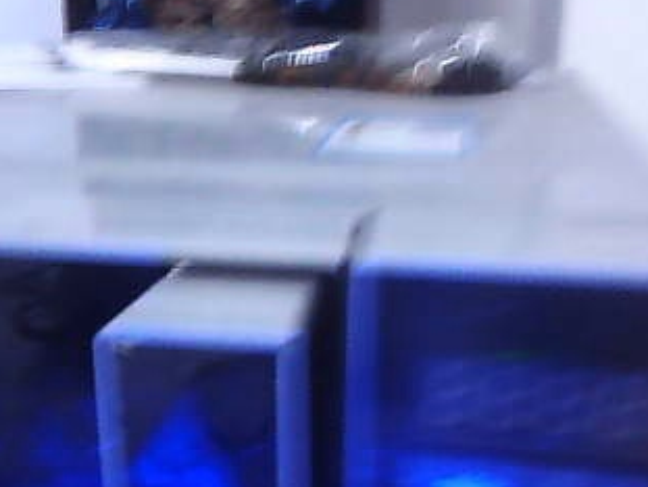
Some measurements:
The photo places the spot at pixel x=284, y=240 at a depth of two hundred ten millimetres.
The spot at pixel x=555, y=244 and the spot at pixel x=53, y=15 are six hundred ninety-five millimetres apart.
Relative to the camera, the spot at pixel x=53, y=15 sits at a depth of eight hundred thirteen millimetres.
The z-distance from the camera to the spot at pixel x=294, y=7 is six hundred sixty-three millimetres.
